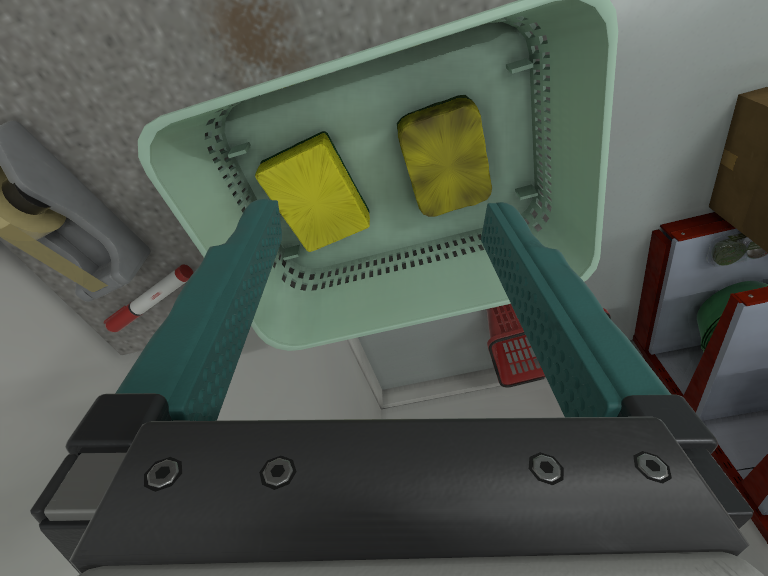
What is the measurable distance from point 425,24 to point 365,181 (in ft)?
0.44

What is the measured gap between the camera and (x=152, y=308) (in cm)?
48.3

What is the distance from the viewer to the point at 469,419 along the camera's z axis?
0.211 feet

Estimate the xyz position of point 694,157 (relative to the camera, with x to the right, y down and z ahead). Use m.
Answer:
(0.986, -0.414, 1.316)

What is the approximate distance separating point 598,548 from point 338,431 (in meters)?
0.04

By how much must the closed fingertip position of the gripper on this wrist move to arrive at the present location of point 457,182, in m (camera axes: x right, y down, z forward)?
(0.064, -0.065, 0.195)

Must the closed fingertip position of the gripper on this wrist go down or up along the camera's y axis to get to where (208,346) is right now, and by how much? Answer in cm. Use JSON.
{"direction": "down", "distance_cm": 4.0}

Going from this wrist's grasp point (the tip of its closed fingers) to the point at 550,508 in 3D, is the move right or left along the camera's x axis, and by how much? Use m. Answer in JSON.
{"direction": "right", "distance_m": 0.022}

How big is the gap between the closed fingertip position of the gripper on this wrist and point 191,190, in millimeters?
211

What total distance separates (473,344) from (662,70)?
1.16 metres

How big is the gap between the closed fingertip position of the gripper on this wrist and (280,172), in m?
0.21

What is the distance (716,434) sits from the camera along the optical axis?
1464 mm

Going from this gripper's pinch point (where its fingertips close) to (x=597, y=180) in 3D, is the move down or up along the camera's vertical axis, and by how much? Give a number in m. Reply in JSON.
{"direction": "up", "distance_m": 0.050}

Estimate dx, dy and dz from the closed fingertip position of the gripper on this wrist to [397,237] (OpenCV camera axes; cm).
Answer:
(1.4, -2.5, 26.4)

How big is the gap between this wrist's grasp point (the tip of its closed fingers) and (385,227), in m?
0.26

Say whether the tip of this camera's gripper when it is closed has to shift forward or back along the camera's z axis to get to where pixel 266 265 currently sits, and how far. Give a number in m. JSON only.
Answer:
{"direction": "back", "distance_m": 0.026}

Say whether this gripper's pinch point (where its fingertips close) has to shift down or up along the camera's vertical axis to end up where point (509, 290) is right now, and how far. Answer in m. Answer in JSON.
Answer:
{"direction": "down", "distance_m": 0.028}

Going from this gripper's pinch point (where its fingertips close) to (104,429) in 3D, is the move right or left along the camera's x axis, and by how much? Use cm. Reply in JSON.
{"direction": "left", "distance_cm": 4.6}

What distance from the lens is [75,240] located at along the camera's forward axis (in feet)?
1.29

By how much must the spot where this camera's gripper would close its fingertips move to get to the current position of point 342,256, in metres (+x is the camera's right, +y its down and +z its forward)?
(-0.044, -0.007, 0.277)
